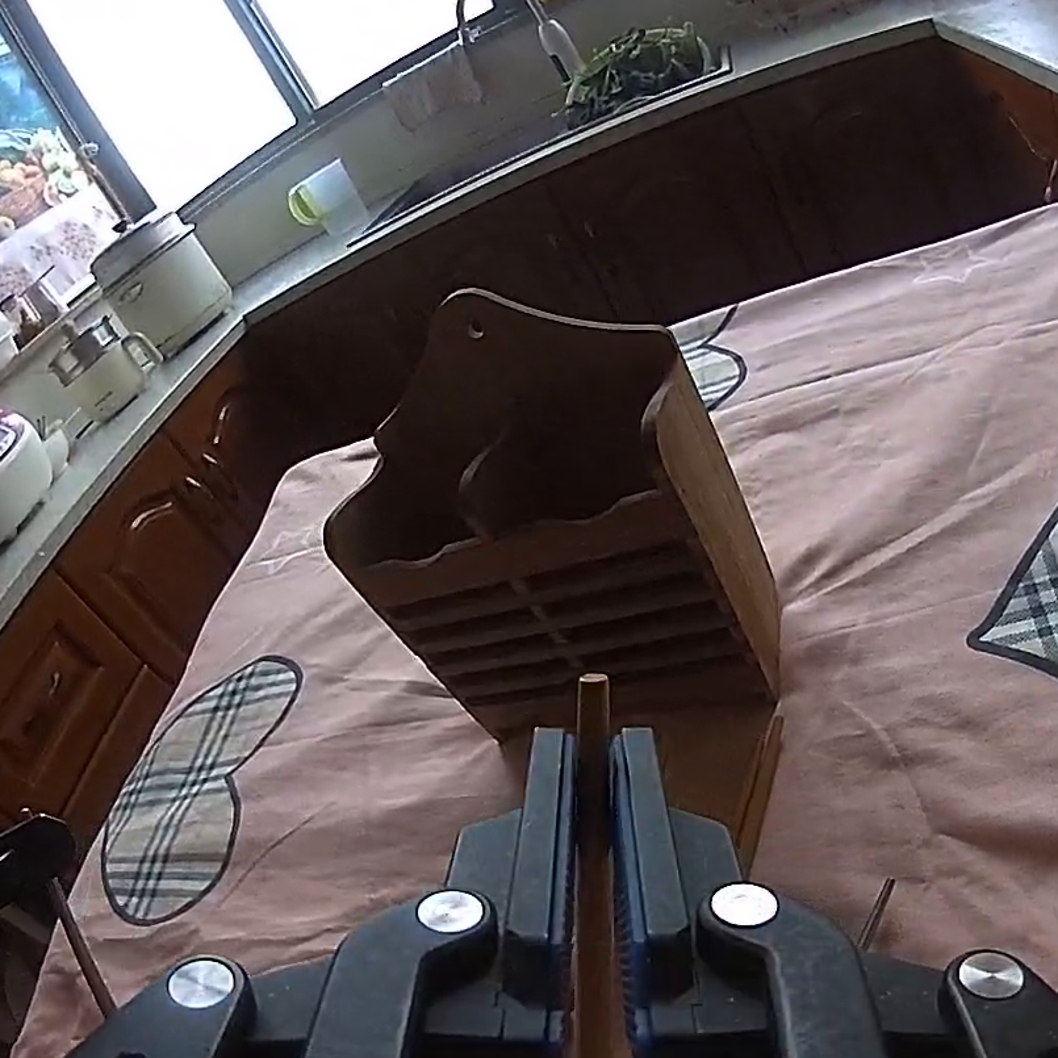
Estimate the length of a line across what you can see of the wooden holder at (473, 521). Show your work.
True span ≈ 17.4 cm
Edges: (511, 302), (571, 712)
Apparent span = √((571 − 511)² + (712 − 302)²) = 414 px
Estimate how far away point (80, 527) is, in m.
1.097
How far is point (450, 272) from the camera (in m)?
1.411
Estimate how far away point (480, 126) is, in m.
1.695
